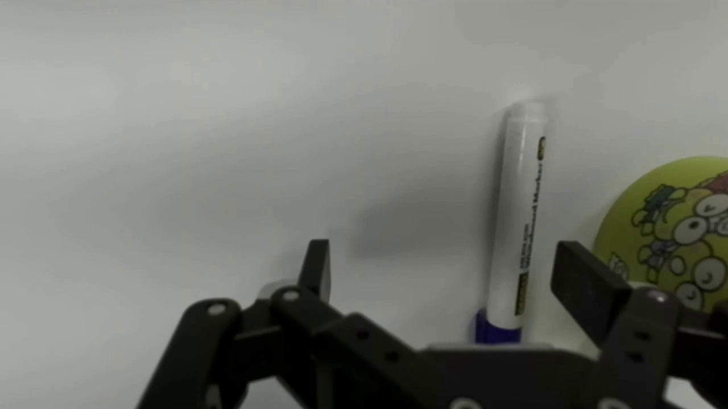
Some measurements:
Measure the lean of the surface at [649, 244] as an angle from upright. 3°.
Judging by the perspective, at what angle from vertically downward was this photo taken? 16°.
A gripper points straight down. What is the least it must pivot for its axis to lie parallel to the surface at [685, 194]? 0°.
